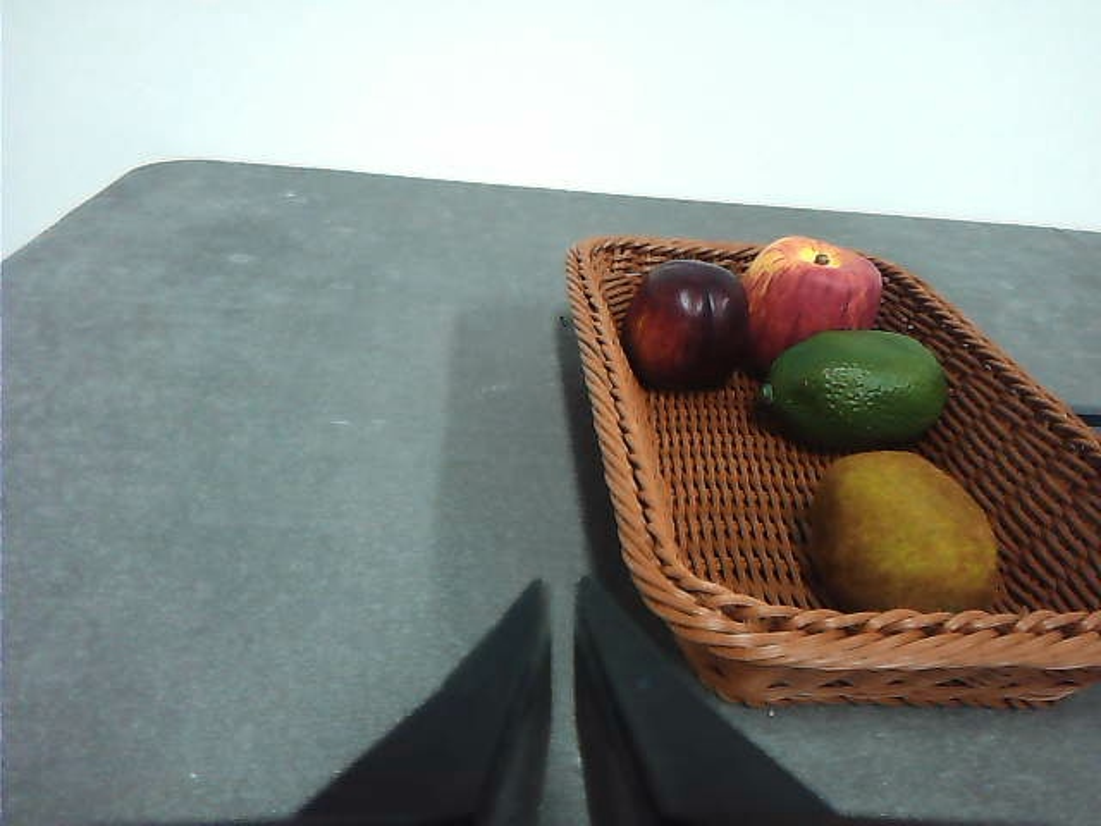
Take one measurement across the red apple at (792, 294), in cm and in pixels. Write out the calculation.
Actual size ≈ 6.6 cm
Opposite edges: (746, 311), (874, 265)
Apparent size = √((874 − 746)² + (311 − 265)²) = 136 px
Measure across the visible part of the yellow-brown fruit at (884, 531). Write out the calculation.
Actual size ≈ 6.2 cm
Opposite edges: (804, 531), (991, 531)
Apparent size = 991 − 804 = 187 px
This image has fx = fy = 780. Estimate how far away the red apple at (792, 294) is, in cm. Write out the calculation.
Depth = focal length × actual size ÷ apparent size = 780 × 6.6 ÷ 136 = 37.9 cm
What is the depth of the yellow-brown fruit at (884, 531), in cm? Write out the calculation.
Depth = focal length × actual size ÷ apparent size = 780 × 6.2 ÷ 187 = 25.9 cm
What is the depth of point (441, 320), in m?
0.462
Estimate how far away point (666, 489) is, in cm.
32.9
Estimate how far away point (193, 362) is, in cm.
39.4
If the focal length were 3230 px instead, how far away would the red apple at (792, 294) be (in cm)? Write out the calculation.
Depth = focal length × actual size ÷ apparent size = 3230 × 6.6 ÷ 136 = 156.8 cm
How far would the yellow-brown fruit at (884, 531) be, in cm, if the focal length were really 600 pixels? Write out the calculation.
Depth = focal length × actual size ÷ apparent size = 600 × 6.2 ÷ 187 = 19.9 cm
